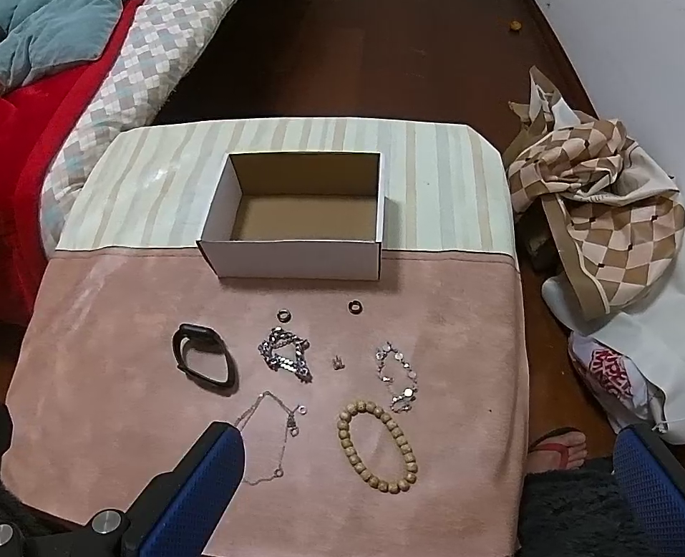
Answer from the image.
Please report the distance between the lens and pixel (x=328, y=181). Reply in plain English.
50.2 cm, roughly.

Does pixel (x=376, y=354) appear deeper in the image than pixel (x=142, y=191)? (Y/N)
N

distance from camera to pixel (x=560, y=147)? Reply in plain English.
It's roughly 75.3 cm from the lens.

